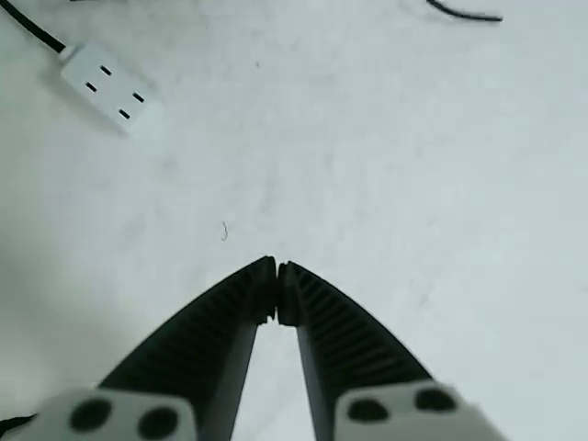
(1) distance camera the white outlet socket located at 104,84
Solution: 236 mm
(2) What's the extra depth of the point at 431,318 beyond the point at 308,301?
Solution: 202 mm
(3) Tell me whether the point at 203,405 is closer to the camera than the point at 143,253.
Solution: Yep
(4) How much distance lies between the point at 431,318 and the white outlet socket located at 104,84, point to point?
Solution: 269 mm
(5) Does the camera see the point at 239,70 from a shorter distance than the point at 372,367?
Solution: Nope
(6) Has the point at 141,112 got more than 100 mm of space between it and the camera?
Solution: Yep
